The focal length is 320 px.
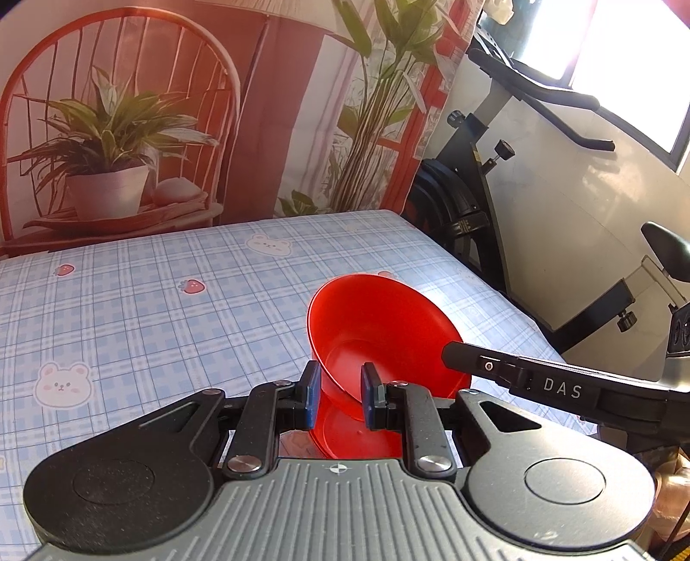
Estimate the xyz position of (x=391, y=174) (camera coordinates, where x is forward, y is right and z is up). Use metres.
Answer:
(0.752, 0.129, 0.289)

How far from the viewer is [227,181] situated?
1.793 ft

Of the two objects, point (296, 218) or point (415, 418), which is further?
point (296, 218)

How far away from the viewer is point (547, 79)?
80.4cm

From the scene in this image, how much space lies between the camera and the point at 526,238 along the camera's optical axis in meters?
0.963

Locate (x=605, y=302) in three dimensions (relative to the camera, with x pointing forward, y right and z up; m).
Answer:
(0.566, 0.627, -0.025)

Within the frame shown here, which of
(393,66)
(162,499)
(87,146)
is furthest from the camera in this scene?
(393,66)

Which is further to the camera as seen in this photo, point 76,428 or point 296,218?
point 296,218

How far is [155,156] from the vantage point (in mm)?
419

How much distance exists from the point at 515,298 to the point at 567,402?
2.548ft

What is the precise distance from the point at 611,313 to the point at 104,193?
1.046m

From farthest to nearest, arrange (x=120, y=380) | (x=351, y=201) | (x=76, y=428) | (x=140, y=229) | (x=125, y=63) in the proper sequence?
(x=351, y=201) > (x=140, y=229) > (x=125, y=63) > (x=120, y=380) > (x=76, y=428)

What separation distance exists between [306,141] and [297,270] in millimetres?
301

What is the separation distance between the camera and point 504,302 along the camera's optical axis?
54.5 centimetres

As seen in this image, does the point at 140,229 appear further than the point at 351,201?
No

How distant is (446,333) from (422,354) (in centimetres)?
2.2

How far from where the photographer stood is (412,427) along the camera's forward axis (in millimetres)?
74

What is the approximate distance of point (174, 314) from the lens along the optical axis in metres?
0.316

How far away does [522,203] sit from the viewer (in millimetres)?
950

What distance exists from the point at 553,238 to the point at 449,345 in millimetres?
953

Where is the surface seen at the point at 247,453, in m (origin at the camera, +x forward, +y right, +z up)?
(0.062, -0.020, -0.035)

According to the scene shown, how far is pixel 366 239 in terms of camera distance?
1.796ft

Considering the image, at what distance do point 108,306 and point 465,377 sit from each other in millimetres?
355
